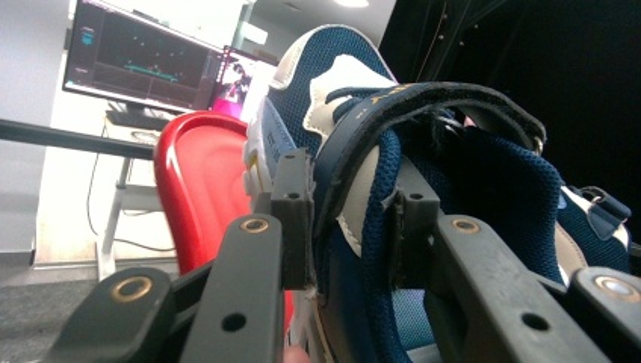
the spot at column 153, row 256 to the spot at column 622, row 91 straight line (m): 2.06
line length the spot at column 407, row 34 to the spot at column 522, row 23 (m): 0.43
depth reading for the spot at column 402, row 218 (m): 0.08
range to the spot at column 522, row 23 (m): 1.21
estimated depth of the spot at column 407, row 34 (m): 1.43
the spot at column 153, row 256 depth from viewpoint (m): 1.74
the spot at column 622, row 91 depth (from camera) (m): 0.99
